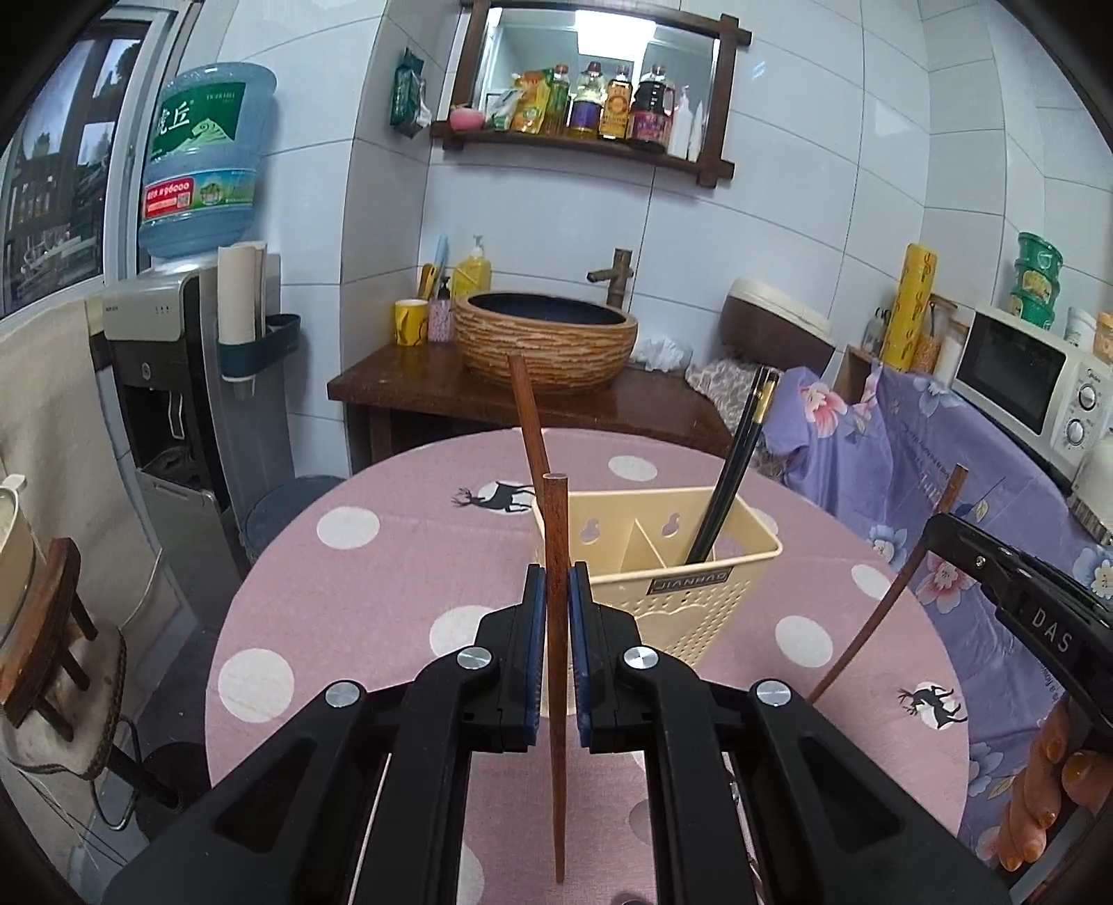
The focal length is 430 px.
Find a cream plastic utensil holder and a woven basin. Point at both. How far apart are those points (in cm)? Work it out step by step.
Cream plastic utensil holder: at (696, 592), depth: about 22.2 cm
Woven basin: at (546, 338), depth: about 70.2 cm
Difference across the image: about 30.3 cm
Depth difference = 70.2 - 22.2 = 48.0 cm
Total distance = sqrt(difference across the image^2 + depth difference^2) = sqrt(30.3^2 + 48.0^2) = 56.8 cm
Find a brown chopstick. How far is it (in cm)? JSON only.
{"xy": [554, 516], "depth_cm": 11.3}
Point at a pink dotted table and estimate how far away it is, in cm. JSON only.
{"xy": [389, 557], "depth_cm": 38.5}
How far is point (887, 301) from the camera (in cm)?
95.6
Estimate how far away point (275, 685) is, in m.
0.24
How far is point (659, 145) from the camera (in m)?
0.75
